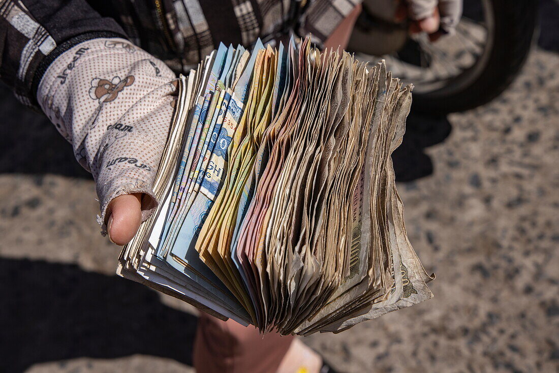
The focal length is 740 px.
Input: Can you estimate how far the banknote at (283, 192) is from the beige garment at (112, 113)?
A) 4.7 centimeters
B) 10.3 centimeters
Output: B
